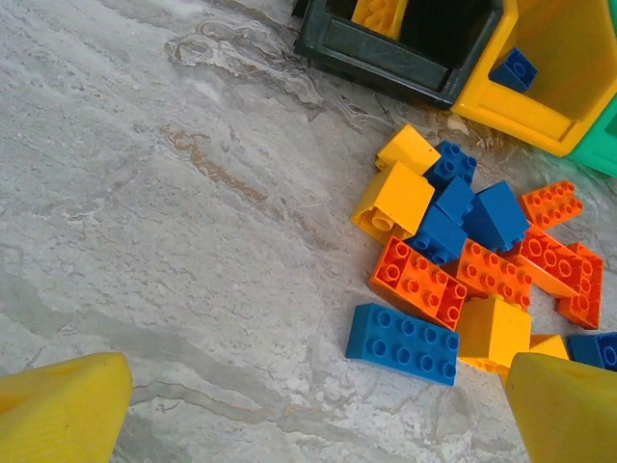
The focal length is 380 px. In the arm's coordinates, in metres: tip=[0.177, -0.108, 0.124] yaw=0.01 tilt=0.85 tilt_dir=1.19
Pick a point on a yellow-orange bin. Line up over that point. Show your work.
Yellow-orange bin: pixel (577, 48)
Where the gripper would land: (230, 365)
Gap right in the image ~ 0.259 m
Gap up in the image ~ 0.247 m
Image right, in the arm's axes = (cos(yaw), sin(yaw)) = (cos(0.01), sin(0.01)) = (1.000, 0.010)
Image up, in the arm's axes = (-sin(yaw), cos(yaw)) = (-0.010, 1.000)
Move = gap right * image right + gap up * image up = 0.259 * (1.000, 0.010) + 0.247 * (-0.010, 1.000) = (0.257, 0.250) m
New position = tip + move = (0.177, -0.108) + (0.257, 0.250) = (0.434, 0.142) m
Length of the move = sqrt(0.257**2 + 0.250**2) = 0.359 m
Lined up before the move (within 0.02 m)? 0.359 >= 0.02, so no
